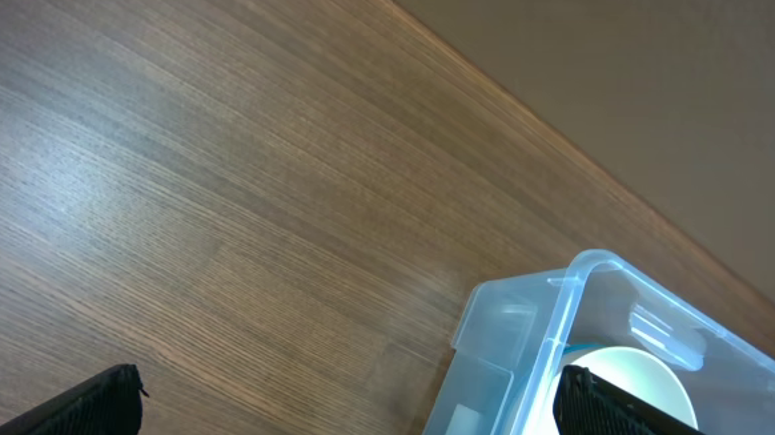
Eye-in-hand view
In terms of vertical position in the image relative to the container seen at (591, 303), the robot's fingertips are further down.
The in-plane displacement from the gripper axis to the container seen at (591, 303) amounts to 18.9 cm right and 12.5 cm down.
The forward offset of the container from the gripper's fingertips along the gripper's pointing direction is 20.8 cm.
